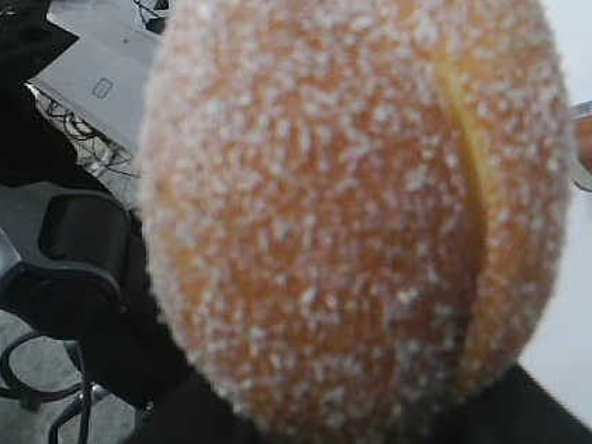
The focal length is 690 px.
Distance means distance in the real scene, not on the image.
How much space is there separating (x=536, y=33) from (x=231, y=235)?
40 millimetres

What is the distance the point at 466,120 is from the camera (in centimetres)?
7.1

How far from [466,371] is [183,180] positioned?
0.125 feet

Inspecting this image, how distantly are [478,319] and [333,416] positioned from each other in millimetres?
19

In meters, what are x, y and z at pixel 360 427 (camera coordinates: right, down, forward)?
(0.007, 0.022, 0.078)

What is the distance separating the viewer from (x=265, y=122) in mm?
71

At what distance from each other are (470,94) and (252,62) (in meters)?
0.023

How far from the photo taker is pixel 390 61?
2.78 inches

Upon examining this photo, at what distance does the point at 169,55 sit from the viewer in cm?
7.7

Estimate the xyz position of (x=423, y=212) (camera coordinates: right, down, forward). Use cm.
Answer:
(1.3, -0.1, 7.1)

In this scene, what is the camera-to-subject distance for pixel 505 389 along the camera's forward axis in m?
0.084

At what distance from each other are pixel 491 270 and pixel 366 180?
0.018 metres

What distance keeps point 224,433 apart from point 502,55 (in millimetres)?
51

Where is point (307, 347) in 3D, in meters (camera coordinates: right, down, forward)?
(0.001, 0.013, 0.074)

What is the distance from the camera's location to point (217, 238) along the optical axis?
0.074 m

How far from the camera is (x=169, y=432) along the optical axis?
0.079 meters

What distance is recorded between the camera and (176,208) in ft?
0.246

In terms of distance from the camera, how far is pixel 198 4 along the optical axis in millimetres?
75
